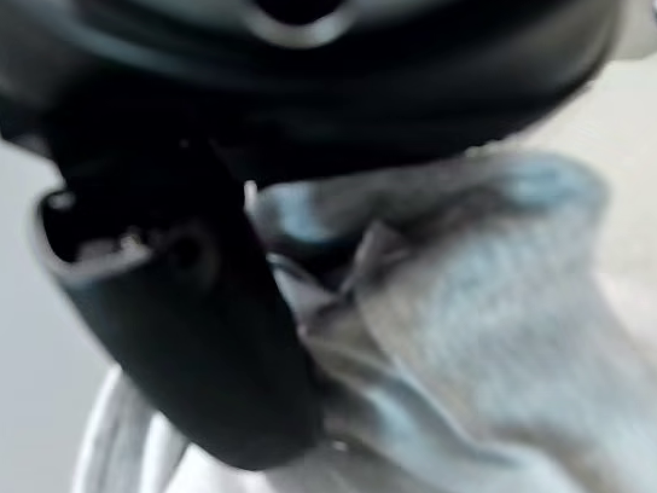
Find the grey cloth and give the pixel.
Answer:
(482, 325)

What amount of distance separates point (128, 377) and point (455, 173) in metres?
0.08

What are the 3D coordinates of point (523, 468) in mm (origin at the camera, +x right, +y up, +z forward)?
(49, -56, 89)

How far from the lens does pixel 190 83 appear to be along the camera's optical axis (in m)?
0.05

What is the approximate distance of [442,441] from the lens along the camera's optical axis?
8.5 cm

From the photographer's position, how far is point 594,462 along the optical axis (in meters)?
0.10

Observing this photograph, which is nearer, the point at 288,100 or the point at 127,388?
the point at 288,100

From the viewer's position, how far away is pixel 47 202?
0.06 metres

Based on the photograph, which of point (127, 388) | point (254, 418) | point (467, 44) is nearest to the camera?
point (467, 44)

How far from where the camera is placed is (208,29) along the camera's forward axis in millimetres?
47

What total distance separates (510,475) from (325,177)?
0.284 feet

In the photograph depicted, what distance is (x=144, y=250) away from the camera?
5.9cm

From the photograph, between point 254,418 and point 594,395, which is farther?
point 594,395

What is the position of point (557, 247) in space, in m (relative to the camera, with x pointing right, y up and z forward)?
(0.055, 0.000, 0.089)

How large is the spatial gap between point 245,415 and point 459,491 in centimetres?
5.8

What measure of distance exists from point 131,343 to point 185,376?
0.036 feet

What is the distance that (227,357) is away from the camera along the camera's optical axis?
0.06 meters

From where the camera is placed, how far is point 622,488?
0.10 m
